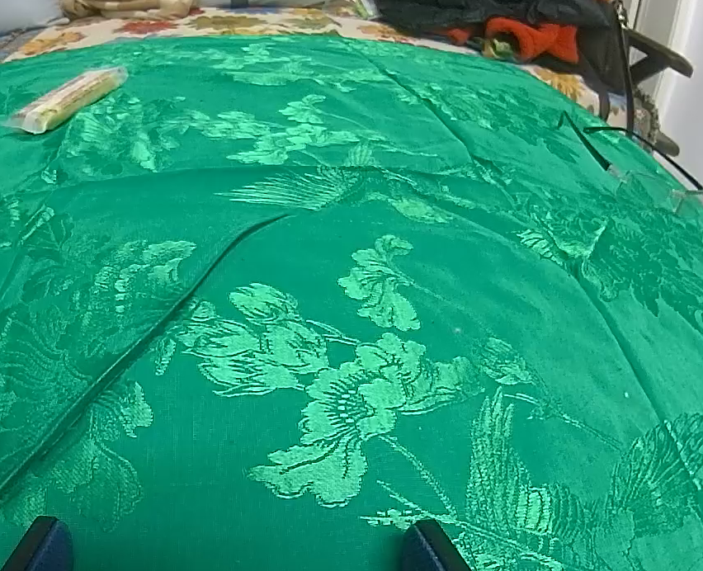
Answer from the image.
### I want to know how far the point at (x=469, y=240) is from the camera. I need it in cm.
Maybe 23 centimetres.

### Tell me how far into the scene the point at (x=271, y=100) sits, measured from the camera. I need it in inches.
13 inches from the camera.

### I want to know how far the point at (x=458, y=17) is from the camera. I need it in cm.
Around 100 centimetres.

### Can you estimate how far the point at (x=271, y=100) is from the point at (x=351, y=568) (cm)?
They're about 31 centimetres apart.

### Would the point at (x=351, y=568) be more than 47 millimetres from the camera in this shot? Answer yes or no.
Yes.

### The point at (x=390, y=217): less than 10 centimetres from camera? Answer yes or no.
No.

